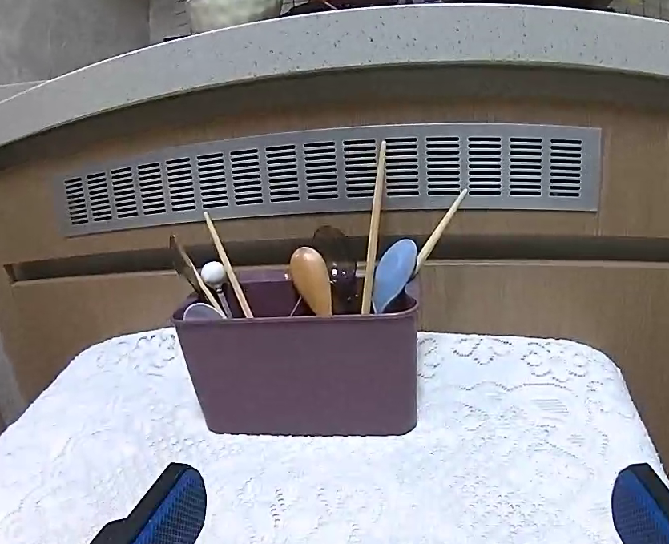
Operator: Tell me how far into the scene the surface at 509,462 sits, measured from the camera. Answer in cm.
Robot: 31.4
Operator: How far into the scene is the surface at 655,429, counting from the camera (cm)?
Robot: 46.5
Operator: the depth at the surface at 99,369 (cm)?
Robot: 51.3
Operator: hey which is further back, the surface at 588,133 or the surface at 231,18
Robot: surface at 231,18
Operator: Estimate the distance that separates the surface at 231,18 and the surface at 653,396. Answer in cm.
Robot: 63.5
Operator: Which one is less deep in the scene, the surface at 653,396 or the surface at 605,75?
Robot: surface at 605,75
Operator: Measure how far the surface at 588,133 and the surface at 655,429 are from each other. Answer in cm.
Robot: 35.3
